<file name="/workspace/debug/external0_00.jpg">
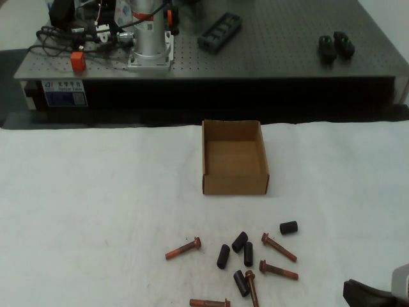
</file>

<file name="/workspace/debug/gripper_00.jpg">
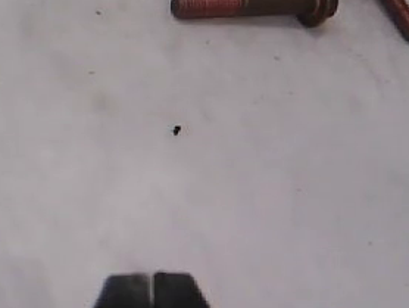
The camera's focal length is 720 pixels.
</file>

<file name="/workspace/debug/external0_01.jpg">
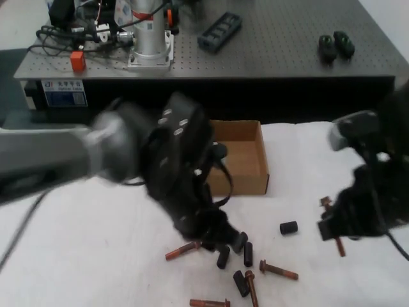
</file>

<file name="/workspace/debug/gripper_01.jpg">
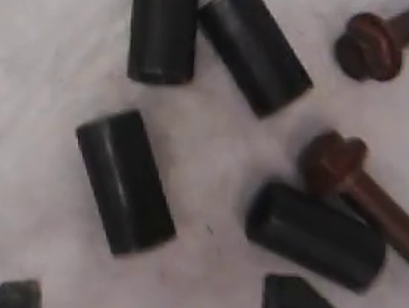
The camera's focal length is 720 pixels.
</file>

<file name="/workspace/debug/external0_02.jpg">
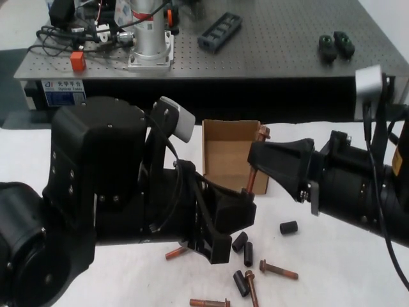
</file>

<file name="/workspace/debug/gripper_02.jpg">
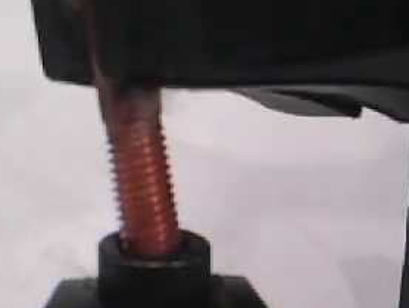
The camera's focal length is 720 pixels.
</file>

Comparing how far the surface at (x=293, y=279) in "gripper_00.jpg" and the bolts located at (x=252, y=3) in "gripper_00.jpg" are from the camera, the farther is the bolts located at (x=252, y=3) in "gripper_00.jpg".
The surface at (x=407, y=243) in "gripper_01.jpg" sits 21 centimeters from the camera.
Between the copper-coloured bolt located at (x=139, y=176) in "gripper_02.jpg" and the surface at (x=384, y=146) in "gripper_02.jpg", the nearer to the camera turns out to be the copper-coloured bolt located at (x=139, y=176) in "gripper_02.jpg".
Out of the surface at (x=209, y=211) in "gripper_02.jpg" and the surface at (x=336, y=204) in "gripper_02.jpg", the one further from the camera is the surface at (x=336, y=204) in "gripper_02.jpg".
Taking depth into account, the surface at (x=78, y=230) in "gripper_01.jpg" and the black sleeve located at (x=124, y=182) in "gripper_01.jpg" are 2 centimeters apart.
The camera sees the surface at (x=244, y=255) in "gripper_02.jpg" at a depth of 48 centimeters.
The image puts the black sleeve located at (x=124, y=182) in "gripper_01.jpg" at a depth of 18 centimeters.
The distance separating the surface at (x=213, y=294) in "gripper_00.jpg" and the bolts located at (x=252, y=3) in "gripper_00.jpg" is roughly 12 centimeters.
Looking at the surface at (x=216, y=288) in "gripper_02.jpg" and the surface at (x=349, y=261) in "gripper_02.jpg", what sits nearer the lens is the surface at (x=216, y=288) in "gripper_02.jpg".
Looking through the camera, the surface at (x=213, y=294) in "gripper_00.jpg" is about 21 centimeters away.
